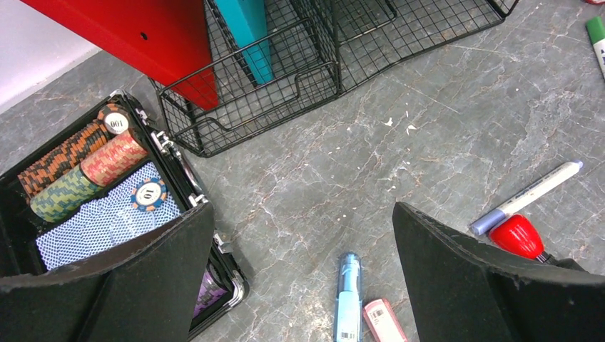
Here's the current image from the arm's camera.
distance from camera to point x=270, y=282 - 321mm
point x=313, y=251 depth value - 323mm
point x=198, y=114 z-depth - 390mm
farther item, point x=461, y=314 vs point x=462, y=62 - point x=462, y=62
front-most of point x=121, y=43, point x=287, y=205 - point x=121, y=43
